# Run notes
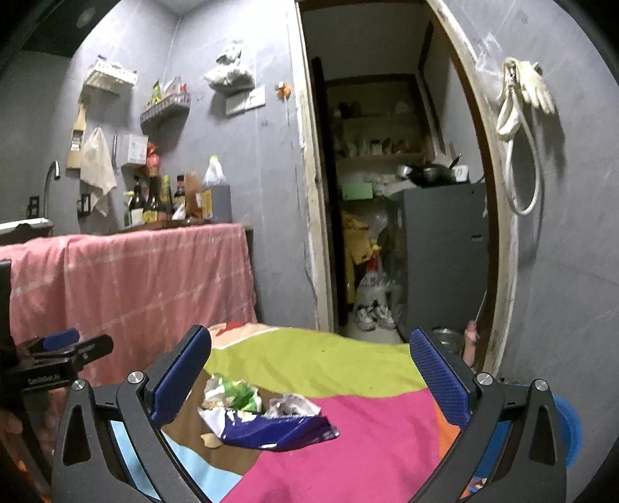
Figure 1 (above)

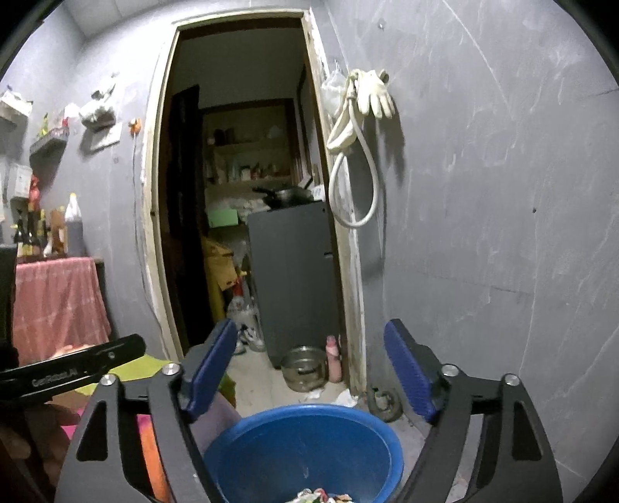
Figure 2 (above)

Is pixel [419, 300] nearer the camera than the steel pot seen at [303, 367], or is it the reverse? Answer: pixel [419, 300]
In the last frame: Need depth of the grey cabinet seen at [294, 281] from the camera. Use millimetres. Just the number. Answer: 1191
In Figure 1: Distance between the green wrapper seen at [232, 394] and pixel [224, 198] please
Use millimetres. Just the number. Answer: 609
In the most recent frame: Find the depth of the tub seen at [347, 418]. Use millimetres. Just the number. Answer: 324
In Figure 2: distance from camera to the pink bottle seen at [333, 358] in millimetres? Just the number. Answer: 1030
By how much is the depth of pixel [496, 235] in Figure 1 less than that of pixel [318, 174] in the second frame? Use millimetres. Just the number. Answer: 997
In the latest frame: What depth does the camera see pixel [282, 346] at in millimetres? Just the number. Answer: 1190
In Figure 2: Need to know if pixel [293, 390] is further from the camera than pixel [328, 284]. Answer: no
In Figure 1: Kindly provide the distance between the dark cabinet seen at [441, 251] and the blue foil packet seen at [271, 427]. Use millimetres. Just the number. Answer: 1098
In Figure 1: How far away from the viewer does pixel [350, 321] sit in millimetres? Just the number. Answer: 1626
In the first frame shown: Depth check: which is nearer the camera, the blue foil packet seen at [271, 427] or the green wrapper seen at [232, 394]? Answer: blue foil packet
